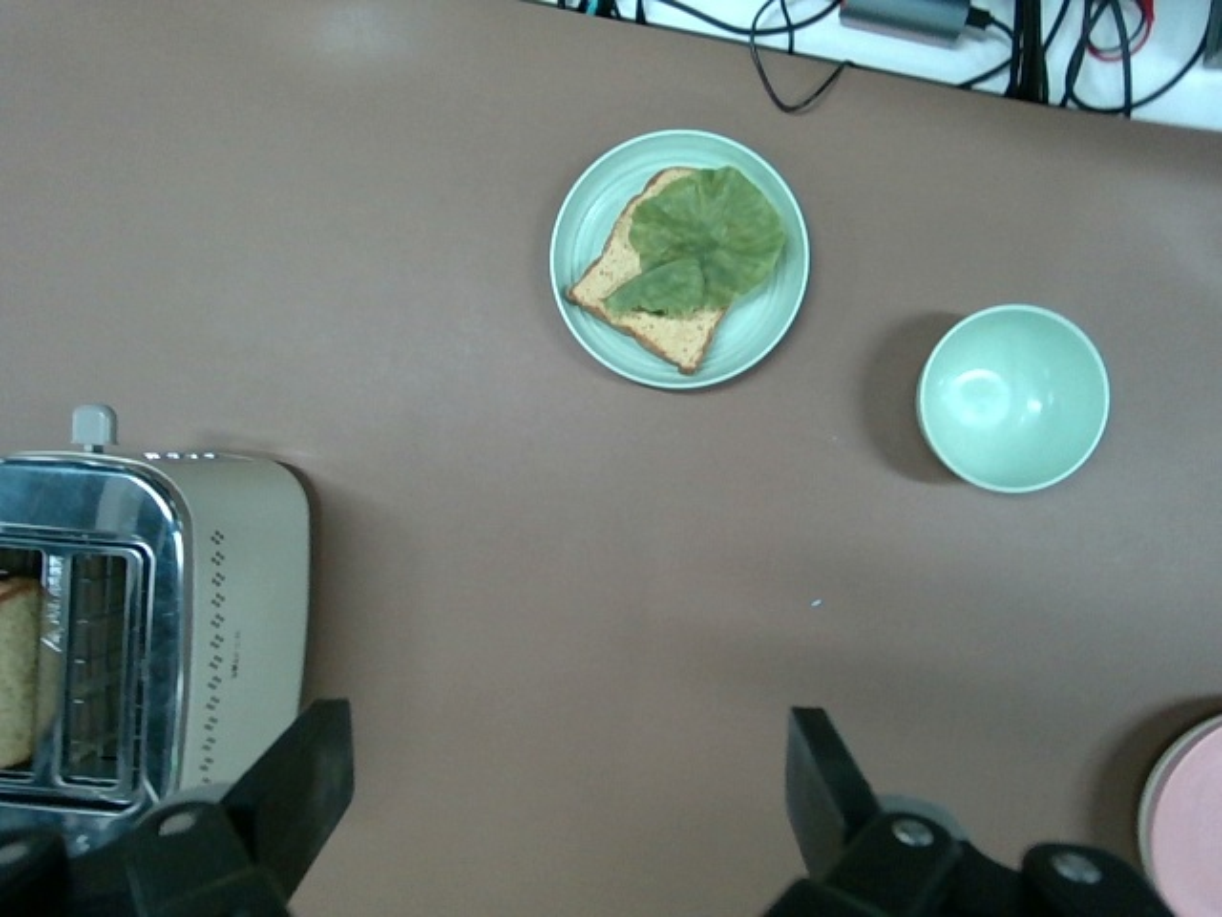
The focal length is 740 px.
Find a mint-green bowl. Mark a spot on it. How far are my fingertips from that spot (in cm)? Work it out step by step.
Where the fingertips would meet: pixel (570, 746), depth ≈ 16.4 cm
Mint-green bowl: pixel (1012, 400), depth ≈ 56.8 cm
Ahead = object depth - fingertip depth = 56.8 - 16.4 = 40.4 cm
Right of the fingertips ≈ 31.6 cm
Down from the fingertips ≈ -11.3 cm
Distance = √(ahead² + right² + down²) = √(40.4² + 31.6² + (-11.3)²) = 52.5 cm
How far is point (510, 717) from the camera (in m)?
0.603
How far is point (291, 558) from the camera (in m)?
0.560
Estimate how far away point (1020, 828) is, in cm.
58.4
